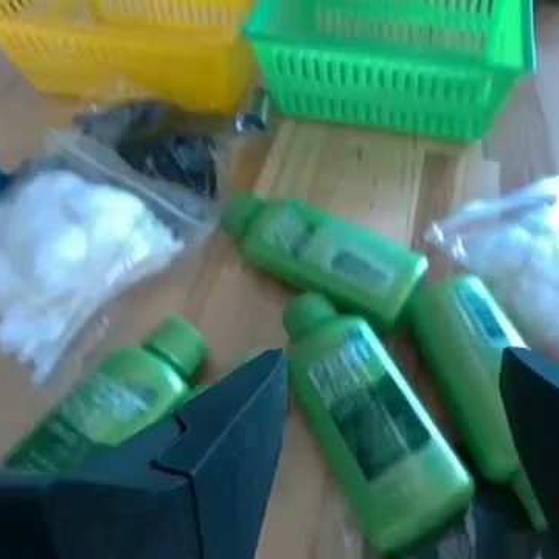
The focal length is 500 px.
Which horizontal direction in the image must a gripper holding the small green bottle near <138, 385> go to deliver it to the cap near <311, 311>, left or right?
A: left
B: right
B

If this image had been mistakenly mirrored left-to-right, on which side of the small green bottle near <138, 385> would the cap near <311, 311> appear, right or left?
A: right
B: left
B

